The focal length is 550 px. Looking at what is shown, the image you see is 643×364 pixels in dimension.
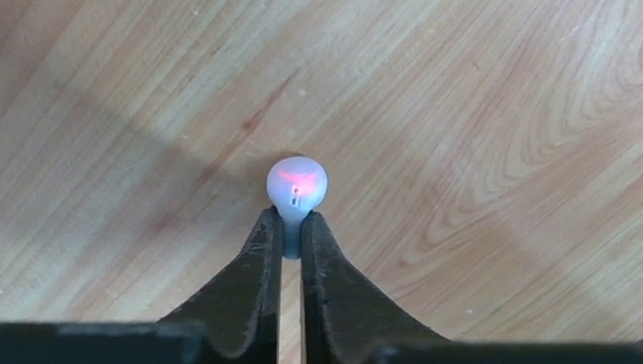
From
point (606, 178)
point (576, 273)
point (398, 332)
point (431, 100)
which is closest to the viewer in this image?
point (398, 332)

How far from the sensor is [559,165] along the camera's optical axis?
0.188m

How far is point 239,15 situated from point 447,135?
0.074 m

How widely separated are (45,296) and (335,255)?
93 millimetres

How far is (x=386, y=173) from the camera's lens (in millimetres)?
165

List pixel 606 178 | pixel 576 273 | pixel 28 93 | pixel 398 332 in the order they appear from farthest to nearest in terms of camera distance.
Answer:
pixel 576 273 > pixel 606 178 > pixel 28 93 > pixel 398 332

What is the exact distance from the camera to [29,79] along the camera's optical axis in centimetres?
11.5

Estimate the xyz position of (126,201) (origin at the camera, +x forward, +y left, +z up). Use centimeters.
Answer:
(14.2, 5.1, -0.5)

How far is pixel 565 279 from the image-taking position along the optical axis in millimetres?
232

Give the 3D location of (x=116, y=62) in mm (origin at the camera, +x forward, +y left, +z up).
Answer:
(119, 46, 27)

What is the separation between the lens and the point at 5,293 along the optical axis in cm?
14.7

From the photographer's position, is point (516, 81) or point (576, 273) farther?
point (576, 273)

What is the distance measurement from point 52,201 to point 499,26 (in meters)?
0.124

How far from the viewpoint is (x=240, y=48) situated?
12.7 centimetres

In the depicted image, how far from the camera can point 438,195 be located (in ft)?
0.585

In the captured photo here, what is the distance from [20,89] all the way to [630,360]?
122mm

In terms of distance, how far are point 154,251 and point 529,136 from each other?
120 millimetres

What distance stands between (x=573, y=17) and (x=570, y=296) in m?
0.135

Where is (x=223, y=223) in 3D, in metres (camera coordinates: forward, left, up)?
(0.157, 0.028, -0.012)

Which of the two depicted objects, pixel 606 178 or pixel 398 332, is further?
pixel 606 178

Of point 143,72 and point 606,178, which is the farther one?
point 606,178

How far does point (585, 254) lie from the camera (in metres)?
0.225

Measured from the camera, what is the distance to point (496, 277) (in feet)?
0.707
